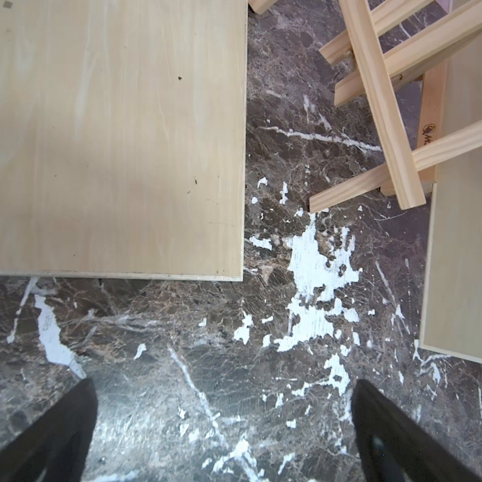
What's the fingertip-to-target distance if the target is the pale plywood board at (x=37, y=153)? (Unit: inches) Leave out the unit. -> 6.3
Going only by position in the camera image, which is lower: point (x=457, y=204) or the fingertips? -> the fingertips
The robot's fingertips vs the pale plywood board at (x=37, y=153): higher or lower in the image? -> lower
